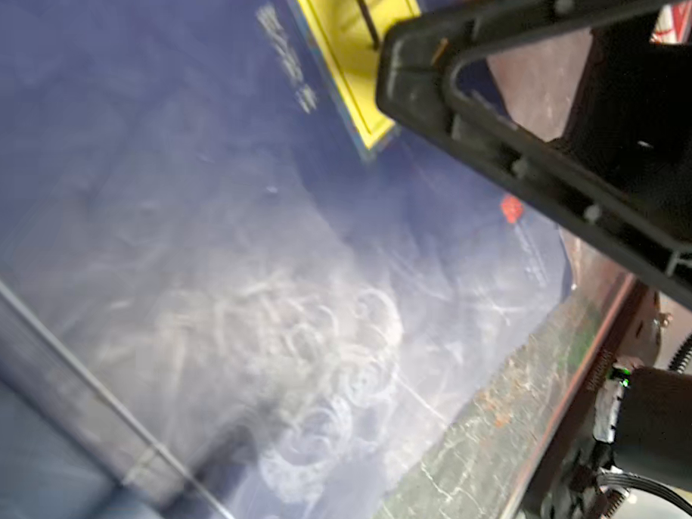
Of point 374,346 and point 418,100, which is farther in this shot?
point 374,346

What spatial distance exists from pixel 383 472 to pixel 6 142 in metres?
0.12

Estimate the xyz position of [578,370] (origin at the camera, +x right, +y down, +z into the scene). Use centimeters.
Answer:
(13.7, 6.4, 31.5)

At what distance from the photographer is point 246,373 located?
10.8 centimetres

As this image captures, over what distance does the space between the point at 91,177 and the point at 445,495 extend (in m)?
0.19

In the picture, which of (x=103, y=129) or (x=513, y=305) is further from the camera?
(x=513, y=305)

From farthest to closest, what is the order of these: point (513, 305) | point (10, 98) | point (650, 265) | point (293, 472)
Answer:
point (513, 305) > point (293, 472) > point (650, 265) > point (10, 98)

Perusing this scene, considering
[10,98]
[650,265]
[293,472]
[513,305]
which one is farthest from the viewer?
[513,305]

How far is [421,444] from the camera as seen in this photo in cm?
15.4

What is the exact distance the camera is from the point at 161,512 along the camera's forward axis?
102 mm

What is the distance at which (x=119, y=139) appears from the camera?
0.282ft

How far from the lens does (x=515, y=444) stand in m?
0.26

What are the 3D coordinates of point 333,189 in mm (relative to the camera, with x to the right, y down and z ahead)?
(-3, -14, 119)

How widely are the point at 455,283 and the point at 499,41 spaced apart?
0.222 feet

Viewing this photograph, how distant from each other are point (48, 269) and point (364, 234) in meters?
0.07

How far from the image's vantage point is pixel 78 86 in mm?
81

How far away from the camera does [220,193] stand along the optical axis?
0.326 ft

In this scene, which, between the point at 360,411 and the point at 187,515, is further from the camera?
the point at 360,411

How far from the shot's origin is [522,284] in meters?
0.17

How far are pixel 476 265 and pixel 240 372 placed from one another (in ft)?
0.26

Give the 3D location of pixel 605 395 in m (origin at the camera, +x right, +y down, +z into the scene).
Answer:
(0.150, 0.076, 0.308)

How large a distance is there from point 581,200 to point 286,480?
0.283 ft

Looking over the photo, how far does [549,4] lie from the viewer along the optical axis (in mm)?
96
